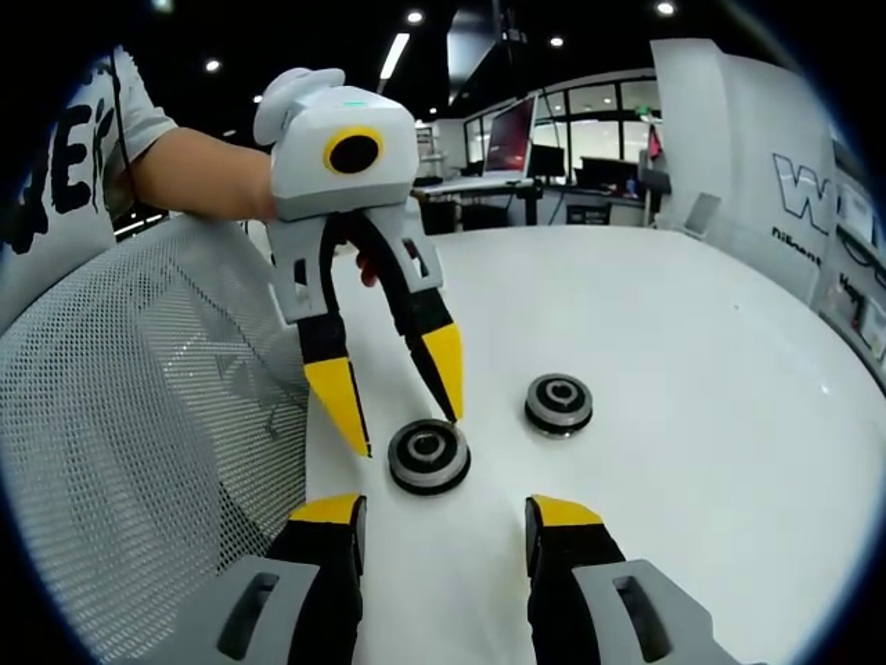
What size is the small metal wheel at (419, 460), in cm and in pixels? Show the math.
True size ~ 4.1 cm
Edge pixels: (390, 470), (465, 445)
Size in the image = sqrt((465 - 390)**2 + (470 - 445)**2) = 79 px
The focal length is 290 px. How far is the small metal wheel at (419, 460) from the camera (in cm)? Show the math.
Distance = focal length * true size / size in the image = 290 * 4.1 / 79 = 15.1 cm
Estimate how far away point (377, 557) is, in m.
0.116
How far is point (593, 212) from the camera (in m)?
1.572
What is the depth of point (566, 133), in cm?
256.0
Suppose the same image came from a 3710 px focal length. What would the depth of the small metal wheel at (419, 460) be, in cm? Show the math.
Distance = focal length * true size / size in the image = 3710 * 4.1 / 79 = 192.5 cm
